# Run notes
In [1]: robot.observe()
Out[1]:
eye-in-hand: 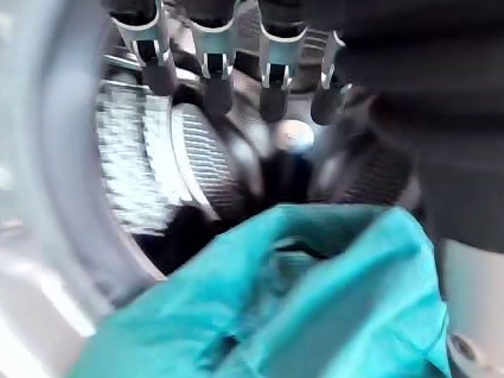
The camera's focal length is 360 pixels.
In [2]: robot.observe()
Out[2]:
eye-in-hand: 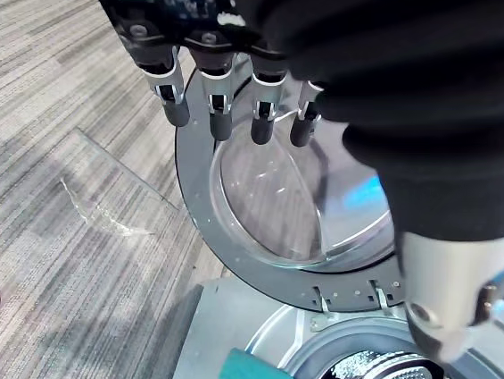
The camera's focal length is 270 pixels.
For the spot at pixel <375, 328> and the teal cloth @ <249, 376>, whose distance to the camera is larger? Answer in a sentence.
Comparing how far the spot at pixel <375, 328> and the teal cloth @ <249, 376> are from the camera, the farther is the teal cloth @ <249, 376>.
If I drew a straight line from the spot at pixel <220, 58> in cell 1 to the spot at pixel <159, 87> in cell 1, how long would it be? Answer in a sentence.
From the spot at pixel <220, 58> in cell 1 to the spot at pixel <159, 87> in cell 1 it is 39 mm.
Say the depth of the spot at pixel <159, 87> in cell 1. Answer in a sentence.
The spot at pixel <159, 87> in cell 1 appears at a camera distance of 177 mm.
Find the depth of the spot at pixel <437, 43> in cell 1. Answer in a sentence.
The camera is separated from the spot at pixel <437, 43> in cell 1 by 49 mm.
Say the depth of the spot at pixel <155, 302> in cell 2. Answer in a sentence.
The distance from the camera to the spot at pixel <155, 302> in cell 2 comes out to 587 mm.
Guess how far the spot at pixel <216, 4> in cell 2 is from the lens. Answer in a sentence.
The spot at pixel <216, 4> in cell 2 has a depth from the camera of 75 mm.
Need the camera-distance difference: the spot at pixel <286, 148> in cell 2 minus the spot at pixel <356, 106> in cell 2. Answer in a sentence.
Depth-wise, the spot at pixel <286, 148> in cell 2 exceeds the spot at pixel <356, 106> in cell 2 by 256 mm.
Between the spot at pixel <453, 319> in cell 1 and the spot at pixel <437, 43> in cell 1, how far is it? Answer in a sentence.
The vector from the spot at pixel <437, 43> in cell 1 to the spot at pixel <453, 319> in cell 1 has a length of 64 mm.
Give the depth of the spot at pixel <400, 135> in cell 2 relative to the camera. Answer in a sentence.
The estimated depth of the spot at pixel <400, 135> in cell 2 from the camera is 57 mm.
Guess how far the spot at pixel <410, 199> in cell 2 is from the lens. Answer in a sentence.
The z-distance from the camera to the spot at pixel <410, 199> in cell 2 is 62 mm.
